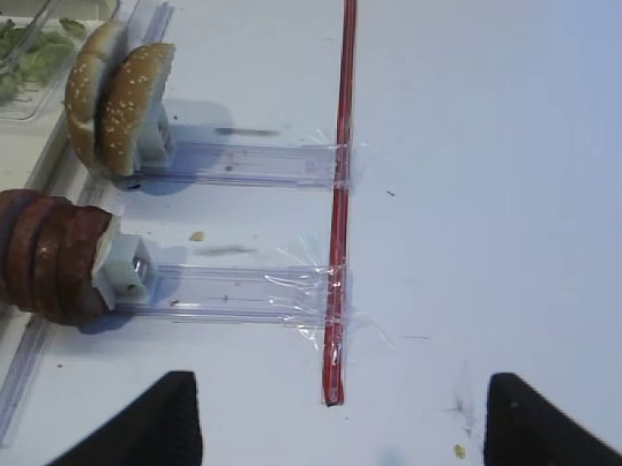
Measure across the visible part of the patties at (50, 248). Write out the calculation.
Actual span ≈ 6.2 cm
Edges: (34, 313), (63, 198)
Span in pixels = √((63 − 34)² + (313 − 198)²) = 119 px
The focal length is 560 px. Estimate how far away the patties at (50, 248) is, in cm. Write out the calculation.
Depth = focal length × actual span ÷ span in pixels = 560 × 6.2 ÷ 119 = 29.2 cm
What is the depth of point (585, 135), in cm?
43.3
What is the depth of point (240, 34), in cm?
49.6
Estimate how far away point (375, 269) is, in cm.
35.2
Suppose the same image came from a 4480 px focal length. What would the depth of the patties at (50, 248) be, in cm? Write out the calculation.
Depth = focal length × actual span ÷ span in pixels = 4480 × 6.2 ÷ 119 = 233.4 cm
